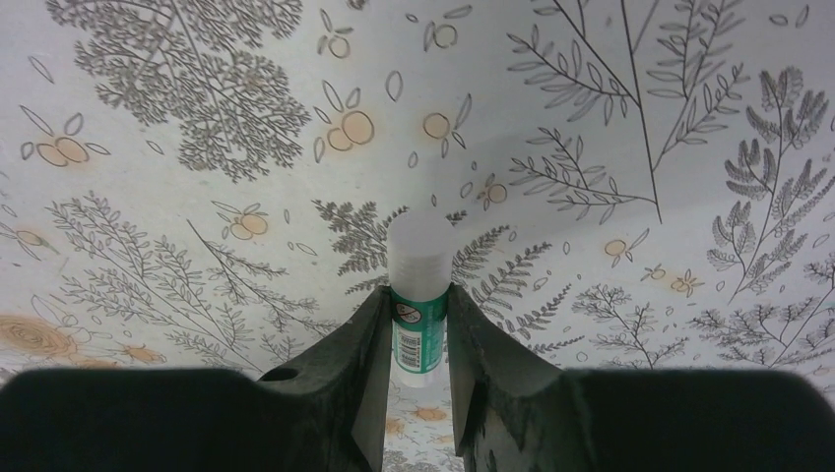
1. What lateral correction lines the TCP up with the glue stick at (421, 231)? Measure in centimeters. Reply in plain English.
Roughly 0.1 centimeters to the right.
